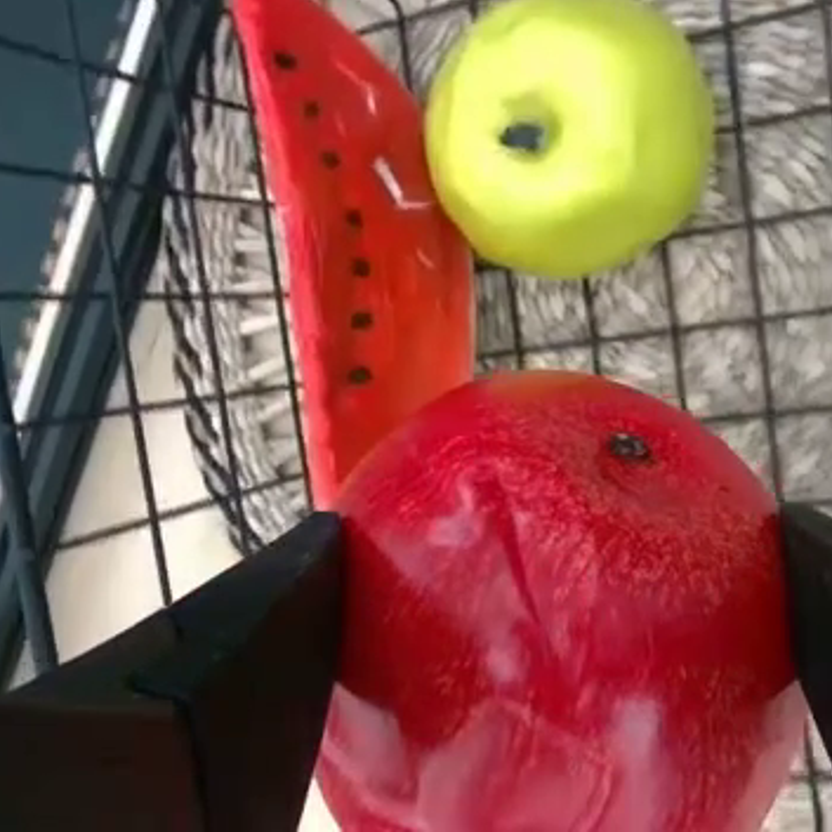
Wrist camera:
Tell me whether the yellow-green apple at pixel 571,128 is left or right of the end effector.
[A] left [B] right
B
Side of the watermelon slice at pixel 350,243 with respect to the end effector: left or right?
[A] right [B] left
B
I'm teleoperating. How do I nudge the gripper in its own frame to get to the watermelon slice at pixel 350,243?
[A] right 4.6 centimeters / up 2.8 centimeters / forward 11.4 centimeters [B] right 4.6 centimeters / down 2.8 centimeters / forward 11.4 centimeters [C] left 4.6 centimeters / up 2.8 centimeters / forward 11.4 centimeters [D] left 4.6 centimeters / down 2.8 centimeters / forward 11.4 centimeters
C
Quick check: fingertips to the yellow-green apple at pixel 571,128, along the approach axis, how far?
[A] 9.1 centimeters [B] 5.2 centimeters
A
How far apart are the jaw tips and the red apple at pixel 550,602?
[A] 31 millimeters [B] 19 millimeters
B
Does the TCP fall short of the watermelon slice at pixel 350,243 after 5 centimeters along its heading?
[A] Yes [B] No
A
